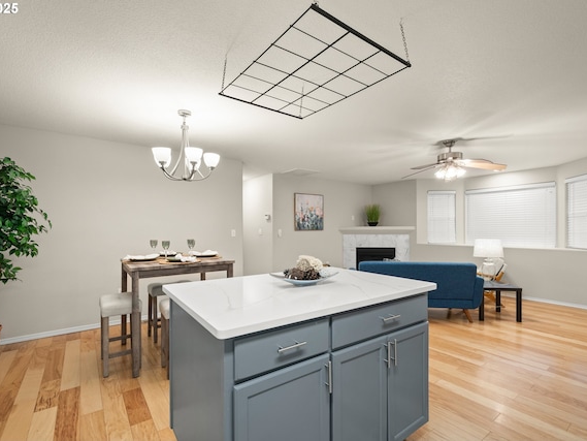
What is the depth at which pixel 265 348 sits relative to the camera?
114 cm

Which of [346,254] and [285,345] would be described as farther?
[346,254]

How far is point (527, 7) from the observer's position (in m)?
1.49

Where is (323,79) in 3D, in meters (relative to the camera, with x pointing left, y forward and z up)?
(-0.22, 2.24, 1.03)

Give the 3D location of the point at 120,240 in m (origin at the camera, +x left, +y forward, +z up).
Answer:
(2.14, 3.89, -0.24)

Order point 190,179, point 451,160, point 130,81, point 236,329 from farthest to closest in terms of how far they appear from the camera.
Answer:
1. point 451,160
2. point 190,179
3. point 130,81
4. point 236,329

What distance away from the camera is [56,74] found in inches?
87.3

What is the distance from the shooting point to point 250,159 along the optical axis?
478 centimetres

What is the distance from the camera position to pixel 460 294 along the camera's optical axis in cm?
391

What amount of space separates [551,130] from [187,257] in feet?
13.3

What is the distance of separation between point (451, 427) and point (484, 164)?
2953 millimetres

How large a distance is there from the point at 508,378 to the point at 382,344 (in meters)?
1.76

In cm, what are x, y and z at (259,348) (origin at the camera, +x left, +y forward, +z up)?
(12, 113, -47)

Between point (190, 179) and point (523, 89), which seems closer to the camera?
point (523, 89)

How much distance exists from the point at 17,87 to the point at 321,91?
7.68 feet

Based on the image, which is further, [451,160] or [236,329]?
[451,160]

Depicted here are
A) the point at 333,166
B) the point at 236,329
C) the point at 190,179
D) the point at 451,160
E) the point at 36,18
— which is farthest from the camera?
the point at 333,166

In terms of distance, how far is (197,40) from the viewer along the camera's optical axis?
1802 mm

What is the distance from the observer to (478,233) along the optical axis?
6.14 meters

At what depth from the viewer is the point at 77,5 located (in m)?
1.54

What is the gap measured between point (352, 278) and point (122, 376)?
207 cm

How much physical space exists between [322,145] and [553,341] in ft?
11.1

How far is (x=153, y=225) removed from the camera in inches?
162
